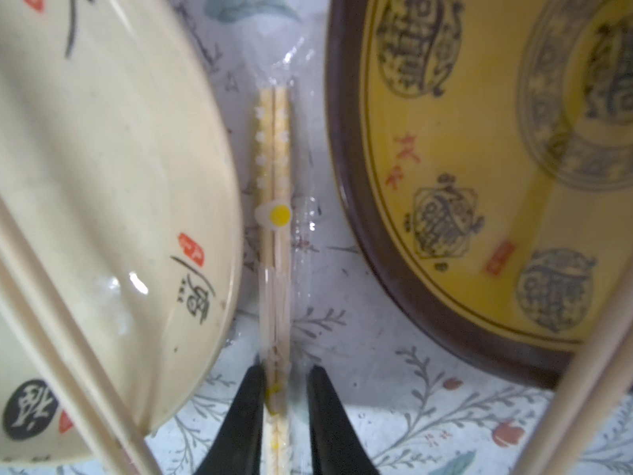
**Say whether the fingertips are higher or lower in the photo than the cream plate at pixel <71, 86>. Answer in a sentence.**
In the photo, the fingertips appear lower than the cream plate at pixel <71, 86>.

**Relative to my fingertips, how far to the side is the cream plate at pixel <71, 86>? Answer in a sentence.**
The off-center distance of the cream plate at pixel <71, 86> from the gripper centerline is 2.2 inches left.

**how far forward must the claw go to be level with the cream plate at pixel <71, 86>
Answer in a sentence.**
The approach-axis offset between the TCP and the cream plate at pixel <71, 86> is 0.6 inches.

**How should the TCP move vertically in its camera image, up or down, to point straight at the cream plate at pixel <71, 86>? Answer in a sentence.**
For the jaws to point directly at the cream plate at pixel <71, 86>, the camera frame direction is up.

